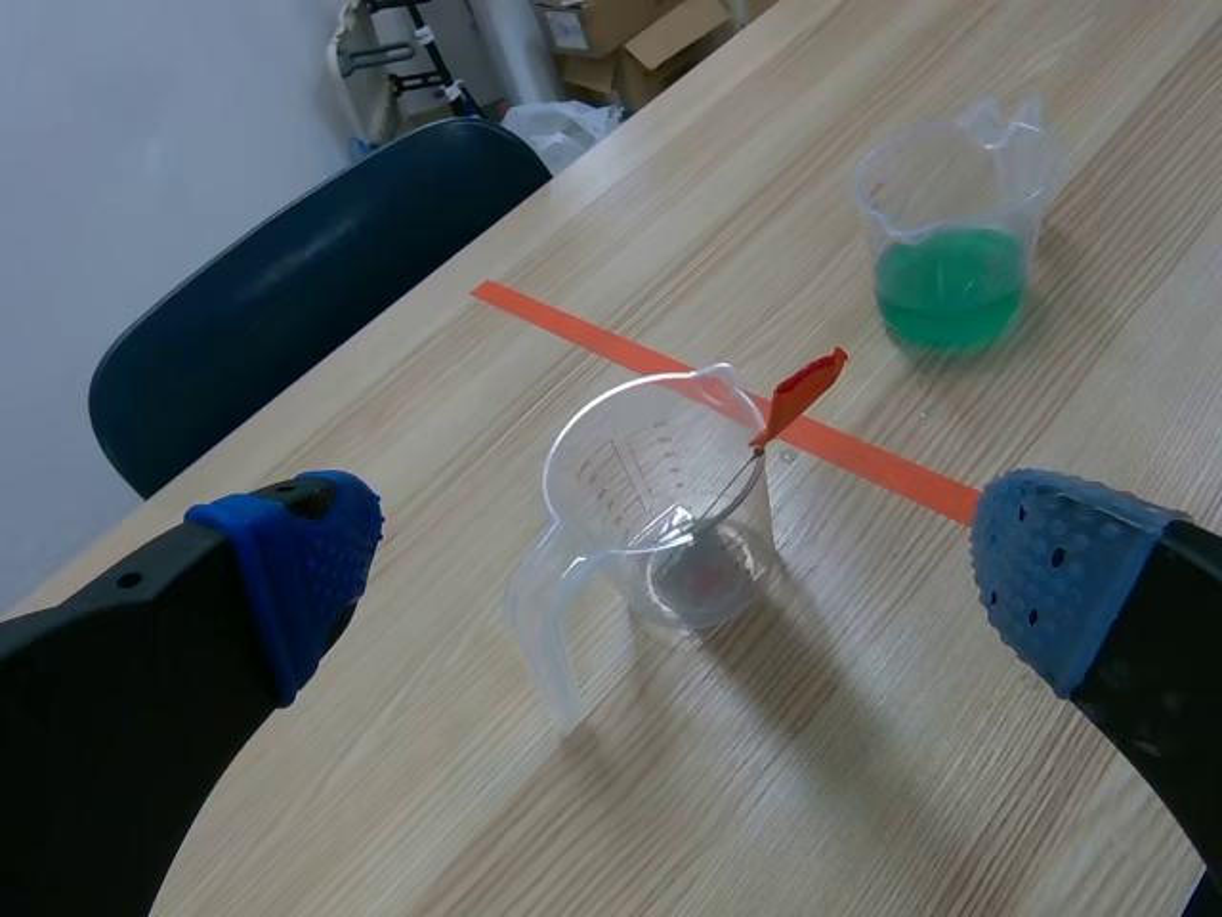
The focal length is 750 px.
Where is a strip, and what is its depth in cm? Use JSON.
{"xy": [936, 491], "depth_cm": 34.7}
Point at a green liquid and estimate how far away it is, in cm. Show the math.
Pixel: (948, 287)
Edges: (877, 289), (1024, 289)
Size in the image = 1024 - 877 = 147 px
Real size ≈ 7.1 cm
Distance from the camera = focal length × real size / size in the image = 750 × 7.1 / 147 = 36.2 cm
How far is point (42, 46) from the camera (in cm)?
100.2
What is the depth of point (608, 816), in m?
0.299
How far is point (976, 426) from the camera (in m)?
0.363
